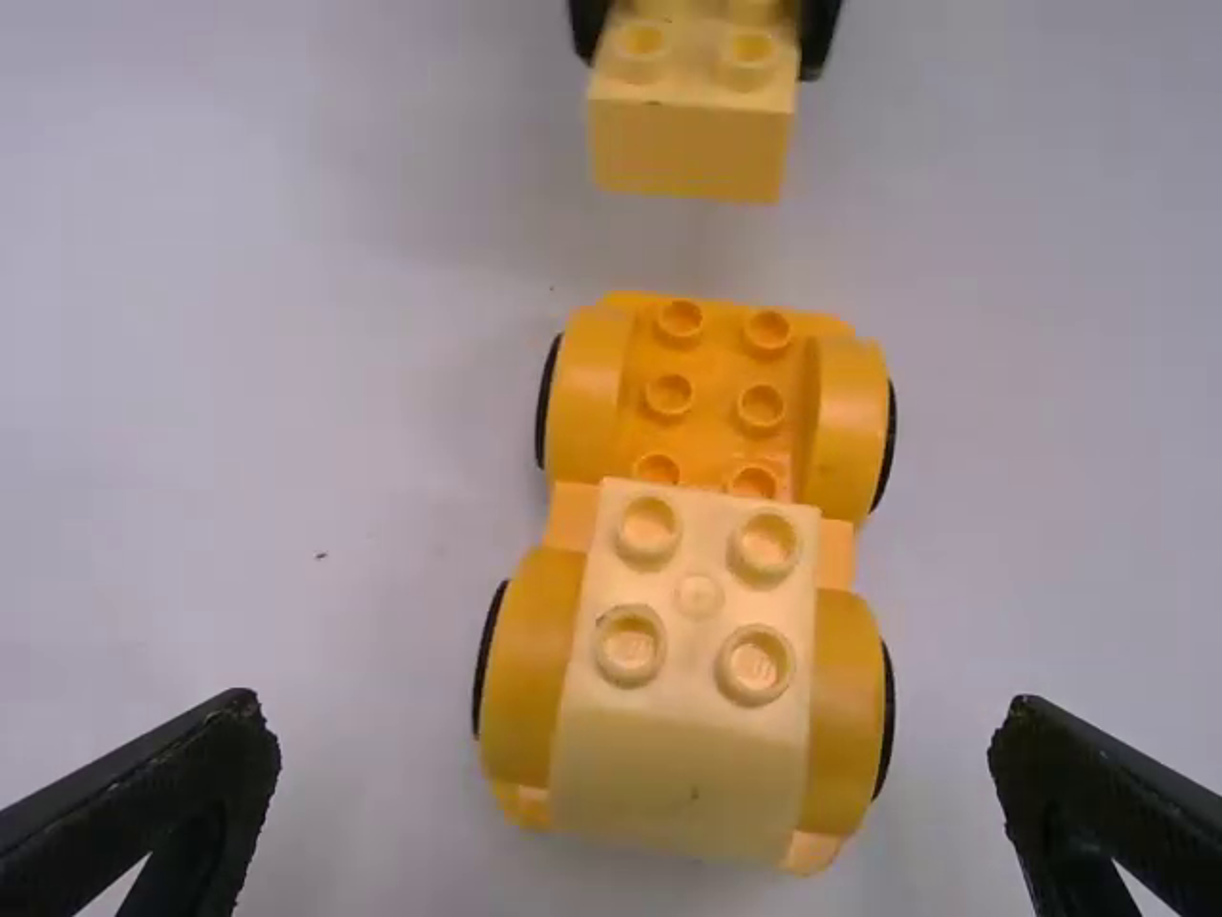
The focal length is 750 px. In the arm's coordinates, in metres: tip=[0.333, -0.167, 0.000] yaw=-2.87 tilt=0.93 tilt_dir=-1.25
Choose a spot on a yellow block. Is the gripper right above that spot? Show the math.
Yellow block: pixel (694, 81)
Where the gripper would land: (631, 736)
Offset right in the image: about 0.012 m
Offset up in the image: about 0.091 m
Image right, in the arm's axes = (cos(yaw), sin(yaw)) = (cos(-2.87), sin(-2.87)) = (-0.963, -0.268)
Image up, in the arm's axes = (-sin(yaw), cos(yaw)) = (0.268, -0.963)
Move = offset right * image right + offset up * image up = 0.012 * (-0.963, -0.268) + 0.091 * (0.268, -0.963) = (0.013, -0.091) m
New position = tip + move = (0.333, -0.167) + (0.013, -0.091) = (0.346, -0.258) m
Distance to move = sqrt(0.013^2 + (-0.091)^2) = 0.092 m
Lined up (within 0.02 m)? 0.092 >= 0.02, so no
